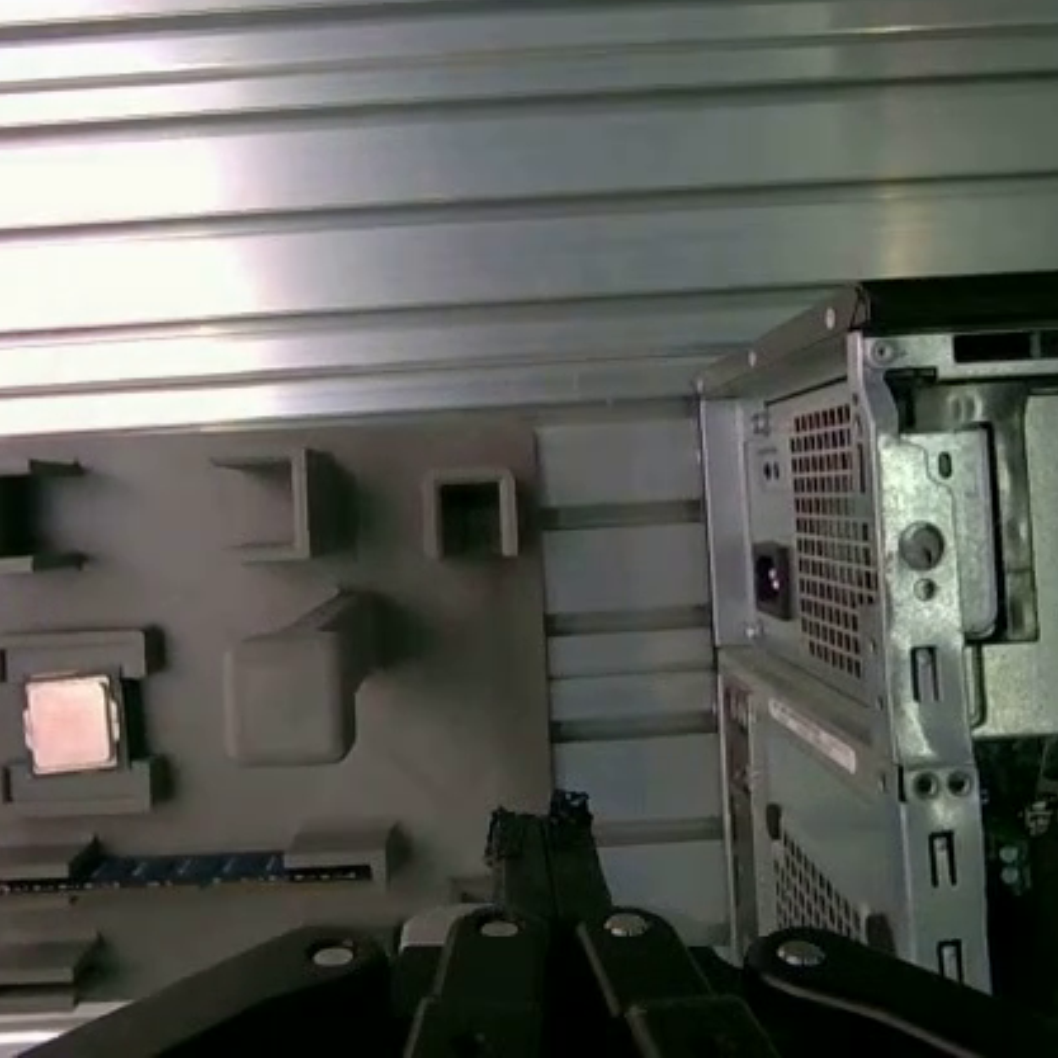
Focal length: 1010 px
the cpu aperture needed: 3.5 cm
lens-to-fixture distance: 37.3 cm
